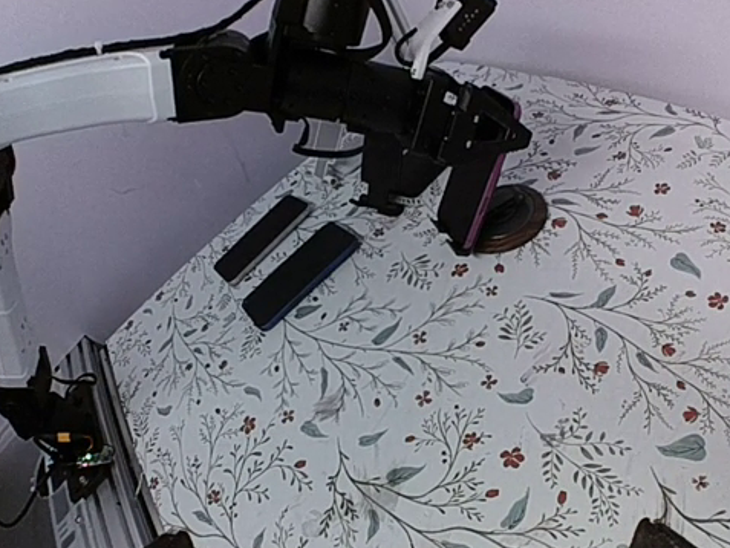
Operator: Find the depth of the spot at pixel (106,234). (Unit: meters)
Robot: 0.734 m.
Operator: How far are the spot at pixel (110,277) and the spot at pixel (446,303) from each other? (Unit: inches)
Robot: 22.0 in.
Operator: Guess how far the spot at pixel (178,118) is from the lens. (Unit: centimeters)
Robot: 36.5 cm.
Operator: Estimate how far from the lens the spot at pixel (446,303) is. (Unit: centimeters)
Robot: 46.7 cm.
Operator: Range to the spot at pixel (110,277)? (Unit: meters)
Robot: 0.761 m.
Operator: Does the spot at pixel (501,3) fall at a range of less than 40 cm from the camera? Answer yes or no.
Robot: No.
